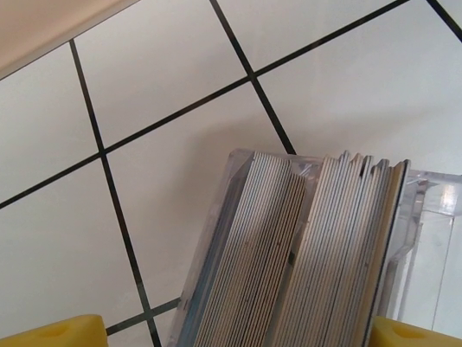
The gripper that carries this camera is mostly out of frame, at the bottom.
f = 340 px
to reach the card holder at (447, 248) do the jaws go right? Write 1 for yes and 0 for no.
1
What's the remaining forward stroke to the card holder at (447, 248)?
5.5 cm
